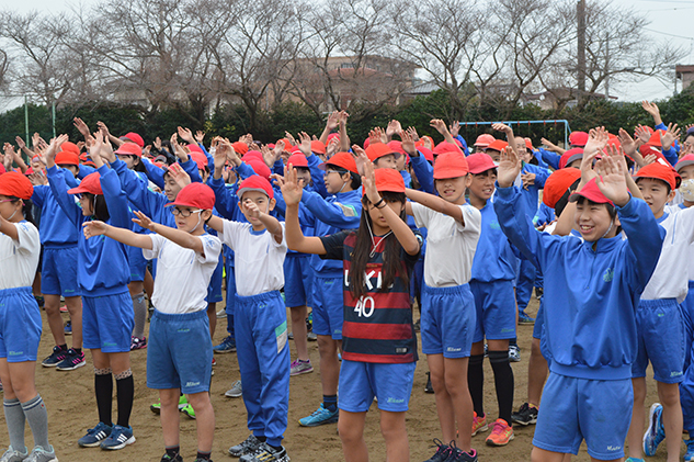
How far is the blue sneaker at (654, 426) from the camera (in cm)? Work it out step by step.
Edges: (661, 405), (649, 456)
Physical size across the view ≈ 38.4 cm
Size in pixels = √((661 - 649)² + (456 - 405)²) = 52 px
Focal length ≈ 620 px
Distance from the camera = focal length × physical size / size in pixels = 620 × 38.4 / 52 = 457.8 cm
